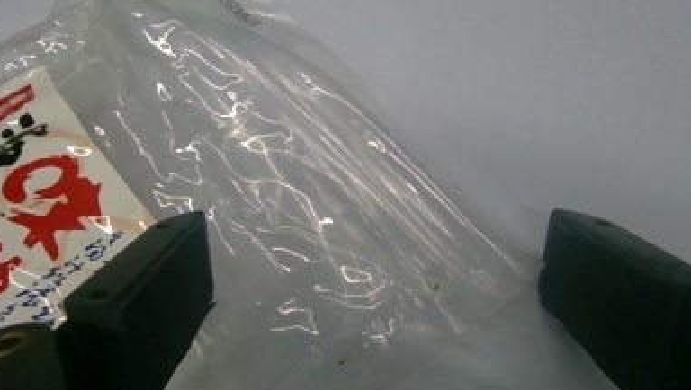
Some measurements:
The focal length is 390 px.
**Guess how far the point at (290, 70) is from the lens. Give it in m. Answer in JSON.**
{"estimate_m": 0.143}

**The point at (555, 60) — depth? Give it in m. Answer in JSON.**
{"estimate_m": 0.130}

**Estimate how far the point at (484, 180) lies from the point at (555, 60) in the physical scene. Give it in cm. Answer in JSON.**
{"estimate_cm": 5.1}

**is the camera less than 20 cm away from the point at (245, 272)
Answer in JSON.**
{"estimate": true}

